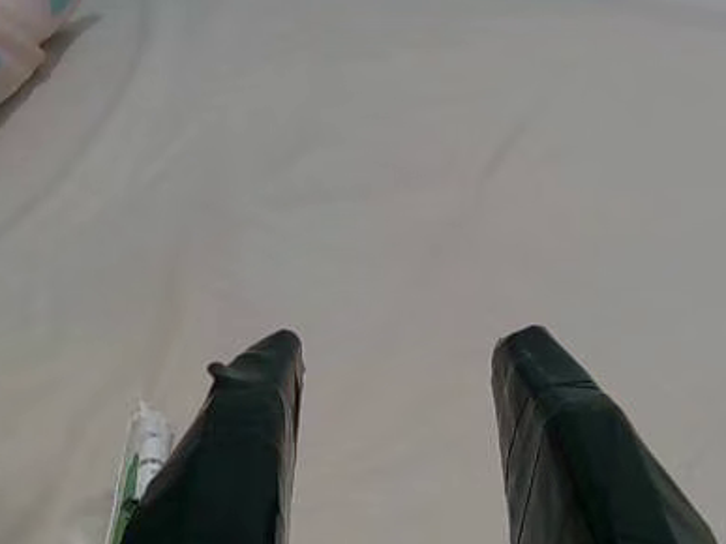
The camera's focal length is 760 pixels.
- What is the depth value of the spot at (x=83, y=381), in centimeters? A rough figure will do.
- approx. 48 cm
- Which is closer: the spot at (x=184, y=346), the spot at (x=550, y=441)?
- the spot at (x=550, y=441)
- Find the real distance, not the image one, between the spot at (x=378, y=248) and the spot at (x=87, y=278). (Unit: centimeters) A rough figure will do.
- approx. 21 cm
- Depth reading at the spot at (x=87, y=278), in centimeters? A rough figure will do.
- approx. 55 cm
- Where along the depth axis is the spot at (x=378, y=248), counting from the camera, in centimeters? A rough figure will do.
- approx. 56 cm
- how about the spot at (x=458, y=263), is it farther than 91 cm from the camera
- no
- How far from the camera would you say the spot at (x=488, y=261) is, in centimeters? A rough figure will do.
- approx. 55 cm
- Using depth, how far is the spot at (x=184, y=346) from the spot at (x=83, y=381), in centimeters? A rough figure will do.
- approx. 7 cm
